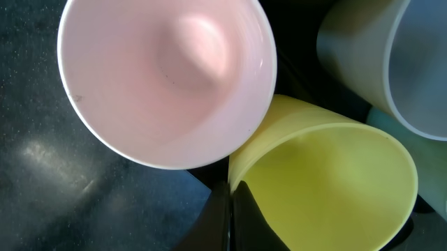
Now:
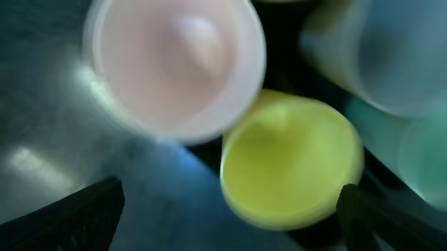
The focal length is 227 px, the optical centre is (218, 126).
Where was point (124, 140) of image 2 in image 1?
hidden
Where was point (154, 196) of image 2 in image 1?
[152, 207]
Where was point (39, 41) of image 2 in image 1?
[25, 42]
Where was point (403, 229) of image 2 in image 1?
on the gripper
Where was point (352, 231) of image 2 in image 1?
on the gripper
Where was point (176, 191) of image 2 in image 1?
[175, 202]
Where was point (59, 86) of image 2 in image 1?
[49, 92]
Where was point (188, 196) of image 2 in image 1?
[189, 207]
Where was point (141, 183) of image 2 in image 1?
[138, 193]
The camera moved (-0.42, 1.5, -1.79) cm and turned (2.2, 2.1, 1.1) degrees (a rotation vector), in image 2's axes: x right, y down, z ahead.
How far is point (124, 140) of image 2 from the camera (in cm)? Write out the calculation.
In image 1: hidden, so can't triangulate
Depth ≈ 19.7 cm
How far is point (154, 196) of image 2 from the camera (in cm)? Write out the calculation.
In image 1: (152, 207)
Lens distortion: small
Corrected for the turn = (152, 207) rotated by (-2.2, -2.1, -1.1) degrees = (144, 219)
Disparity in y = 219 - 196 = 23 px
Pixels from centre = 219 - 126 = 93 px
Depth = (focal length · move down - pixels from centre · move ahead) / disparity = (227 · 1.5 - 93 · (-1.79)) / 23 = (340.5 - (-166.47)) / 23 = 506.97 / 23 = 22.0 cm
